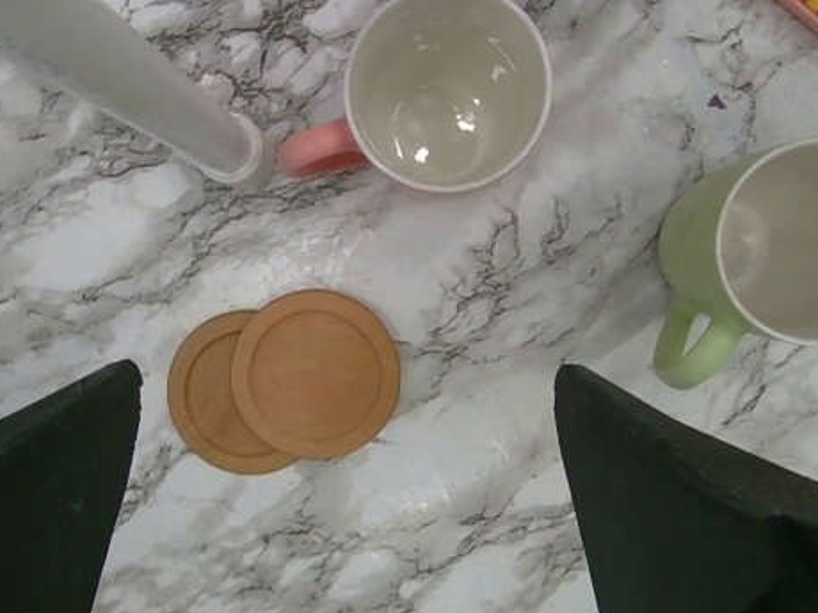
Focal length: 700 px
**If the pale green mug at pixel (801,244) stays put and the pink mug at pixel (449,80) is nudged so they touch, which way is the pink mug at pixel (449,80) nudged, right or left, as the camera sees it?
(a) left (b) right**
b

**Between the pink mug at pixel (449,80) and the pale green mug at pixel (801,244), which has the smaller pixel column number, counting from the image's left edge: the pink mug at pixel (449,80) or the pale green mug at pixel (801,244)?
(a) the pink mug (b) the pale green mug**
a

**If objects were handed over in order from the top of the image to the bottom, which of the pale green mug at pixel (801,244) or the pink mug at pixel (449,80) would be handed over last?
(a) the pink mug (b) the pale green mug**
b

